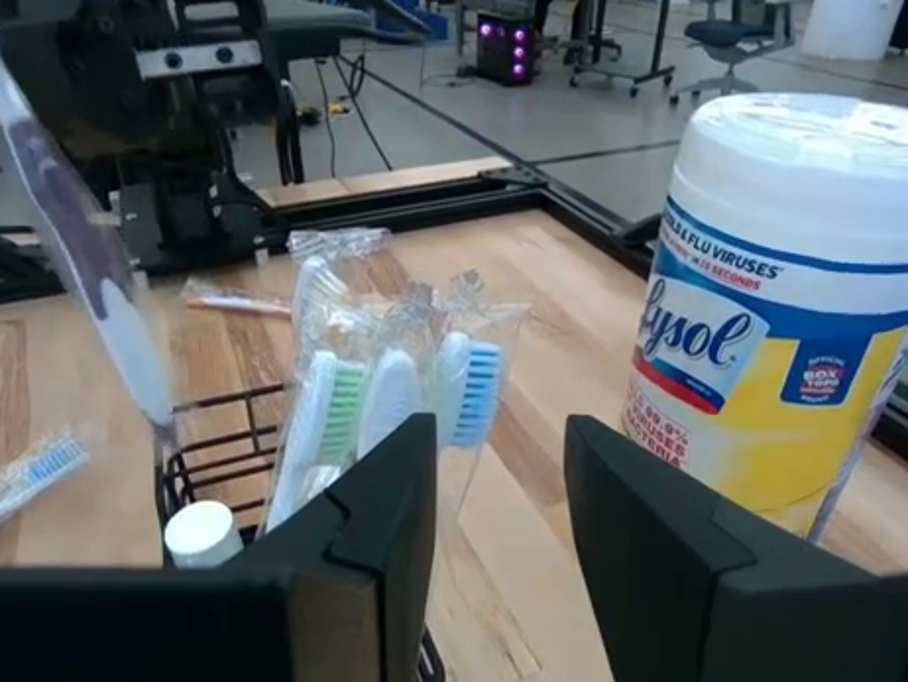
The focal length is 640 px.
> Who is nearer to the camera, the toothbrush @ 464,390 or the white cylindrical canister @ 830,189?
The toothbrush
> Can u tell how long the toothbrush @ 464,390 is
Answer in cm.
2.8 centimetres
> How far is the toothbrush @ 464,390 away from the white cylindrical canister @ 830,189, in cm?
14.3 centimetres
